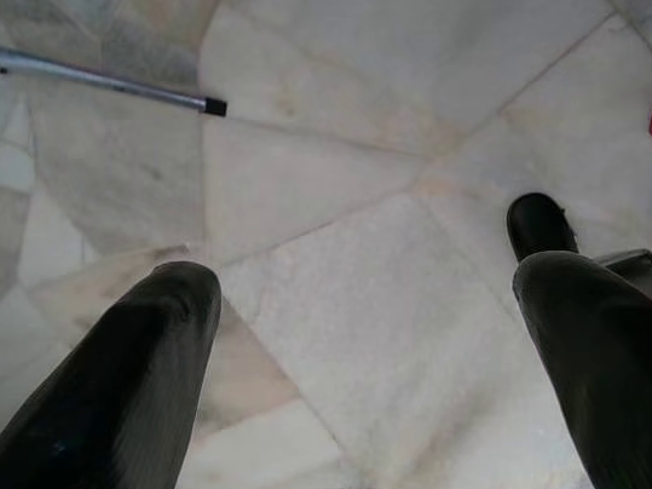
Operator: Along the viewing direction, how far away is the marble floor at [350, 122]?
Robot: Approximately 65.3 centimeters.
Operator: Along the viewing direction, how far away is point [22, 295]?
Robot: Approximately 88.4 centimeters.
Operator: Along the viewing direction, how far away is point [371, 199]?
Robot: Approximately 65.9 centimeters.
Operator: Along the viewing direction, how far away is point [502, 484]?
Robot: Approximately 65.7 centimeters.
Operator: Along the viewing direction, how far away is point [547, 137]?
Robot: Approximately 59.3 centimeters.
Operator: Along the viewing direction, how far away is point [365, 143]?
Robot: Approximately 65.1 centimeters.
